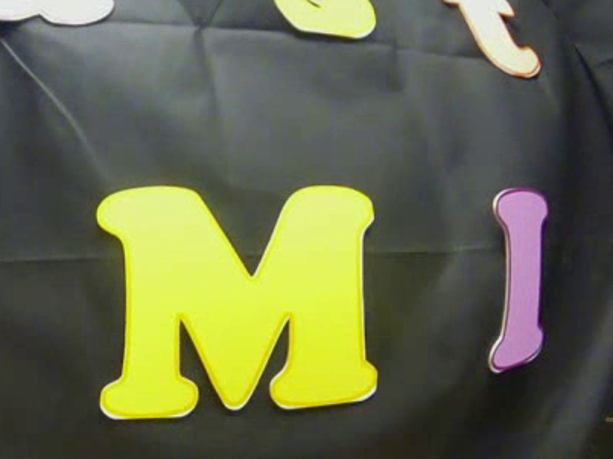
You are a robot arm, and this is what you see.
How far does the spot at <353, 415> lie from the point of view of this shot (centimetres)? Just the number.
57.7
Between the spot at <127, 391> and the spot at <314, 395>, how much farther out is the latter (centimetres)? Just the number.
8.4
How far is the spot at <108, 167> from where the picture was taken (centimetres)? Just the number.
51.4
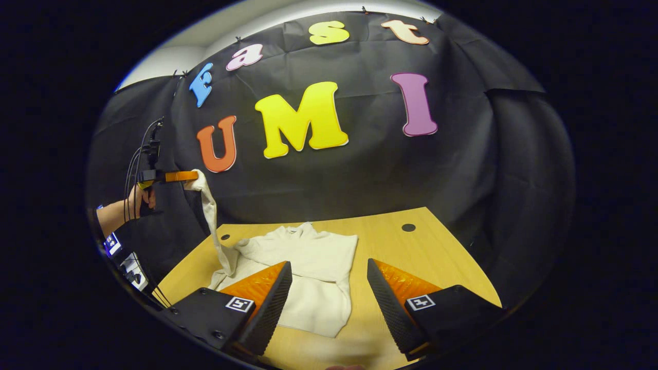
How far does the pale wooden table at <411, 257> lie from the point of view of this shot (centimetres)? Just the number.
42.2
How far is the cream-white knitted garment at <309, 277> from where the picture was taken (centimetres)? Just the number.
40.9
